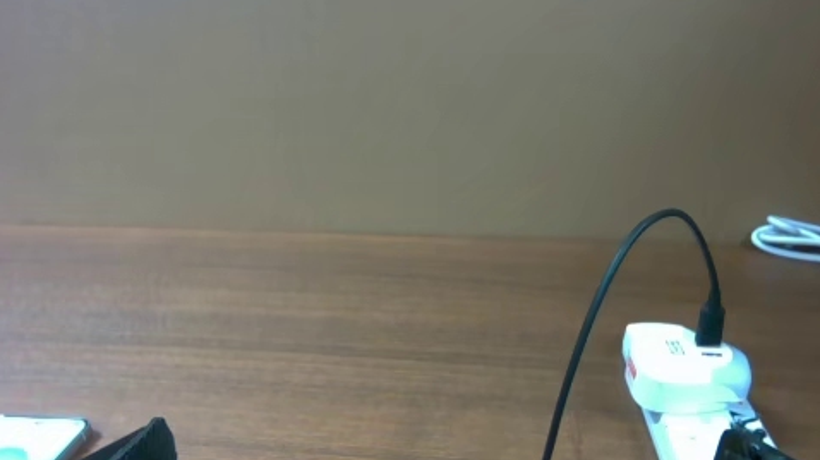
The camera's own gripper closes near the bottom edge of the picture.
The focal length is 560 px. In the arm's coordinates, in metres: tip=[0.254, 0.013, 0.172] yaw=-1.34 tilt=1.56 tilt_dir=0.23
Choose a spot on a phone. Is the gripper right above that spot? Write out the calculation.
Phone: pixel (16, 448)
Where the gripper would land: below the image
Offset right in the image ≈ -0.256 m
Offset up in the image ≈ 0.175 m
Image right, in the arm's axes = (cos(yaw), sin(yaw)) = (cos(-1.34), sin(-1.34)) = (0.229, -0.973)
Image up, in the arm's axes = (-sin(yaw), cos(yaw)) = (0.973, 0.229)
Move = offset right × image right + offset up × image up = -0.256 × (0.229, -0.973) + 0.175 × (0.973, 0.229) = (0.112, 0.289) m
Target = tip + move = (0.254, 0.013) + (0.112, 0.289) = (0.366, 0.302) m
Length of the move = √(0.112² + 0.289²) = 0.310 m
Lined up (within 0.02 m)? 0.310 ≥ 0.02, so no
